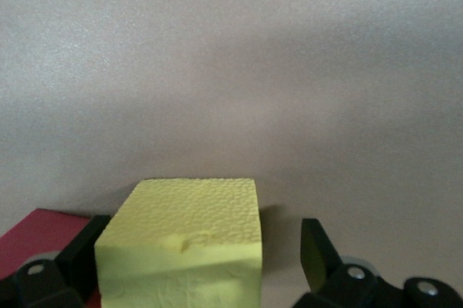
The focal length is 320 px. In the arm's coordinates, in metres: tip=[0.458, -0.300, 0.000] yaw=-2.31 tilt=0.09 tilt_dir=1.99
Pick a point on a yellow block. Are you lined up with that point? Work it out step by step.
Yellow block: pixel (184, 243)
Where the gripper would land: (208, 226)
Error right in the picture ≈ -0.003 m
Error up in the picture ≈ 0.024 m (measured parallel to the ground, though from here the point appears below the landing spot)
Picture right, in the arm's axes = (cos(yaw), sin(yaw)) = (cos(-2.31), sin(-2.31)) = (-0.674, -0.739)
Picture up, in the arm's axes = (-sin(yaw), cos(yaw)) = (0.739, -0.674)
Move = error right * picture right + error up * picture up = -0.003 * (-0.674, -0.739) + 0.024 * (0.739, -0.674) = (0.020, -0.014) m
Goal = tip + move = (0.458, -0.300) + (0.020, -0.014) = (0.478, -0.314) m
Length of the move = sqrt(0.020^2 + (-0.014)^2) = 0.024 m
Lined up (within 0.02 m)? 0.024 >= 0.02, so no
